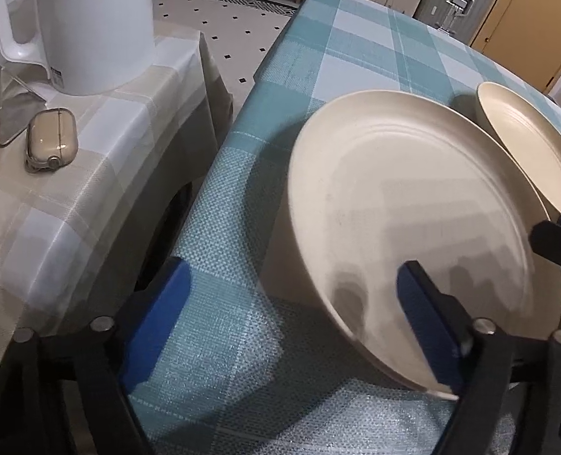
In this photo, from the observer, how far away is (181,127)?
469 millimetres

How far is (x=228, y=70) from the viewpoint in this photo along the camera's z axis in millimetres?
1087

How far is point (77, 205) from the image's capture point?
0.836 ft

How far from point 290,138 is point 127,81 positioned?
0.281 m

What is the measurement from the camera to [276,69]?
0.253m

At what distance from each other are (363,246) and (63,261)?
10.74 inches

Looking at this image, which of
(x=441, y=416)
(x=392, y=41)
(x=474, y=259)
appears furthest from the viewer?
(x=392, y=41)

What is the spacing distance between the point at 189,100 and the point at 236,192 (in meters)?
0.355

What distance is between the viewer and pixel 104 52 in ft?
0.930

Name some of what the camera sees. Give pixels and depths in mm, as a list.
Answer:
- earbud case (52, 141): 239 mm
- beige cloth (52, 216): 237 mm

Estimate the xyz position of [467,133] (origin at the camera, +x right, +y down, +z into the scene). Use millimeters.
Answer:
(168, -78, 226)

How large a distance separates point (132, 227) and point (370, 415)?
15.25 inches

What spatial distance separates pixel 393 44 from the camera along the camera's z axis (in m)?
0.350

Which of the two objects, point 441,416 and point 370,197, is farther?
point 370,197

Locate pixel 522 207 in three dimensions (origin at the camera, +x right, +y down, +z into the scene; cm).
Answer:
(21.4, -0.8, 20.8)

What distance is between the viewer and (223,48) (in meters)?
1.159

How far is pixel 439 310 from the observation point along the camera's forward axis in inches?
3.14

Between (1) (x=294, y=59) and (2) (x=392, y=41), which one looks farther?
(2) (x=392, y=41)
